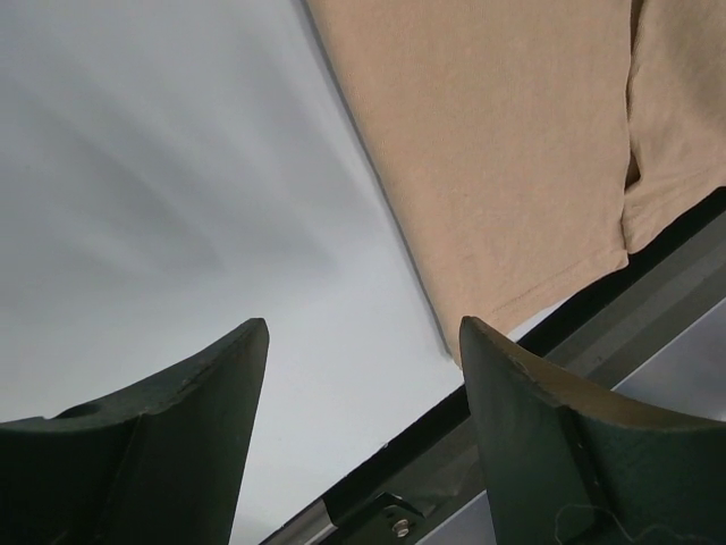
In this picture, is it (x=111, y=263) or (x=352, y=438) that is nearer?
(x=111, y=263)

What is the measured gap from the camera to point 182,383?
0.089 metres

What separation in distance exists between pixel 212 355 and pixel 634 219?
24.6 centimetres

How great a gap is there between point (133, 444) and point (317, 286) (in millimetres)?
129

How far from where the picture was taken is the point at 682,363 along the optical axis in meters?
0.425

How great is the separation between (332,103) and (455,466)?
28.8 centimetres

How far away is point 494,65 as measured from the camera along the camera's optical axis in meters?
0.170

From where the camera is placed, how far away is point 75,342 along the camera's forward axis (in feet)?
0.524

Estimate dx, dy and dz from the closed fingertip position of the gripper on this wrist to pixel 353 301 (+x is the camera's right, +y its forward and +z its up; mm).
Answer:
(-2, 57, 0)

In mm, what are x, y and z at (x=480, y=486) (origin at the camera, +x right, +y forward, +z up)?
(103, 371, -193)

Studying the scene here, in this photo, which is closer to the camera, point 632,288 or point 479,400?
point 479,400

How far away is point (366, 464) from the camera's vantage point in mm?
297

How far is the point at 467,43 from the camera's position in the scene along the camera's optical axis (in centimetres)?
16.1

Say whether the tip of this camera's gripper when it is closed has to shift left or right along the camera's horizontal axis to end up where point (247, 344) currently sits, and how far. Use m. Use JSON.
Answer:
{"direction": "left", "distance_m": 0.030}

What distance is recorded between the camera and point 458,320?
0.243m

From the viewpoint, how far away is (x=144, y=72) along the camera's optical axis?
0.410ft

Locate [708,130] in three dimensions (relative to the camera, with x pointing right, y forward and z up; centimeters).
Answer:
(19.2, 23.8, 7.2)

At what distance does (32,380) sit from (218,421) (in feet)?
0.350

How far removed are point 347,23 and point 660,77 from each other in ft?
0.550

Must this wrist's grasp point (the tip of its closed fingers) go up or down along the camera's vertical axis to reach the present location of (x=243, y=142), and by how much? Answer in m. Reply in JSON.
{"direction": "up", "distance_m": 0.058}

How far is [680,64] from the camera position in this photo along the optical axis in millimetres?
213

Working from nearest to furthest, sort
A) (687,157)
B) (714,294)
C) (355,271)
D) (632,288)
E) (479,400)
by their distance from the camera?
(479,400), (355,271), (687,157), (632,288), (714,294)

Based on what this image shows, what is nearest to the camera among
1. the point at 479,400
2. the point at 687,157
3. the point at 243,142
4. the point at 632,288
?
the point at 479,400

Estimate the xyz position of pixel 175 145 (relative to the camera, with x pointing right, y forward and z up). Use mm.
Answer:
(-58, 139, 37)

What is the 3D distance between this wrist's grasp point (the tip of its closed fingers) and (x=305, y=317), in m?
0.055

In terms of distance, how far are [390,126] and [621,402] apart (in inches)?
4.83

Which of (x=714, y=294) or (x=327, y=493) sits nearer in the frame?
(x=327, y=493)
